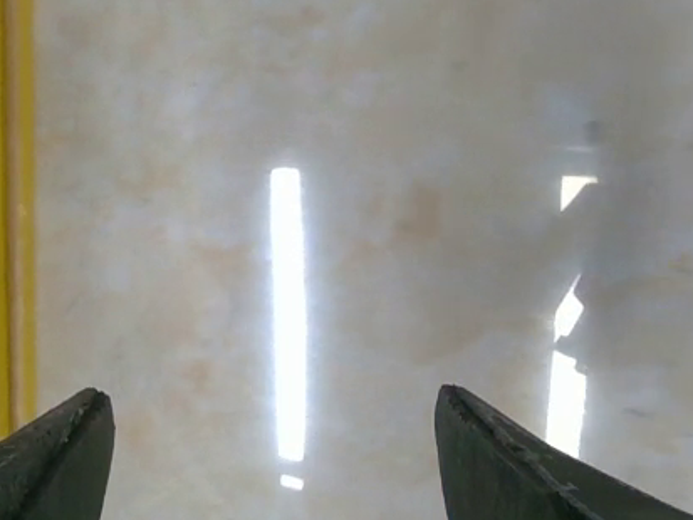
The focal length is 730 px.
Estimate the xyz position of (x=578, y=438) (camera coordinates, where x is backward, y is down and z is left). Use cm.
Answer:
(-22.5, 5.5, -7.0)

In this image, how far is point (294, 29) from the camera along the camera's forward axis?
24.9cm

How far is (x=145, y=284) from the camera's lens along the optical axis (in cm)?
29.2

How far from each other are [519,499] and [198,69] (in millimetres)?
212

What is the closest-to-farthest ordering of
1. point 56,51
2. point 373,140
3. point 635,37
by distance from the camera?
point 635,37, point 373,140, point 56,51

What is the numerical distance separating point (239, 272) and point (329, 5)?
0.099 m

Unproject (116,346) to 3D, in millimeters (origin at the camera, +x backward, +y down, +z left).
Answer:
(-303, 37, 99)

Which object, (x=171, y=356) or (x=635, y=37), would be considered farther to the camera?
(x=171, y=356)

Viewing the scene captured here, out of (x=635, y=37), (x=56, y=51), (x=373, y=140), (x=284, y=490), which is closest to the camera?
(x=635, y=37)

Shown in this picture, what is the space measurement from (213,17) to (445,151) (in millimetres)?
99

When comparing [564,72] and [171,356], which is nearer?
[564,72]

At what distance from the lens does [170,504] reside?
11.89 inches

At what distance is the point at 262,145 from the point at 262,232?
0.031m

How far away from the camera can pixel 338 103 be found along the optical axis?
9.66 inches

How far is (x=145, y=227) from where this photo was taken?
28.8 centimetres

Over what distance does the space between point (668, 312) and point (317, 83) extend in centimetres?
13.0

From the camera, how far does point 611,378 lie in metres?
0.219

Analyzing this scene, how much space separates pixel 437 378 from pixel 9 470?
16.8cm

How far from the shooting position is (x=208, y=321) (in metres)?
0.280

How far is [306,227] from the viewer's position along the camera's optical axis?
0.256 metres

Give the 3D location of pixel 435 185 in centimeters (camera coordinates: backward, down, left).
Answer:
(-23.5, -2.3, -2.8)

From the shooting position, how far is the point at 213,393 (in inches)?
11.17

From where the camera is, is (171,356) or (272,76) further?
(171,356)
